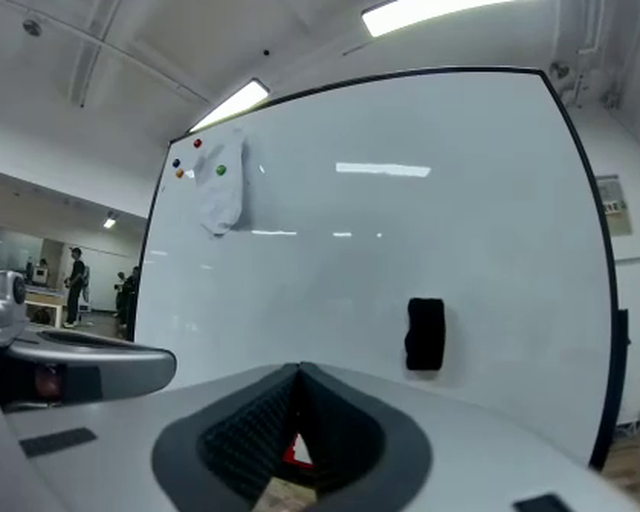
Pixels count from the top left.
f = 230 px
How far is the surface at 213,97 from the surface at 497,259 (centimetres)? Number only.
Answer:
305.8
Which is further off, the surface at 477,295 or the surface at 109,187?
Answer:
surface at 109,187
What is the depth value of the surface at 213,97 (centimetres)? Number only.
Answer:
220.6
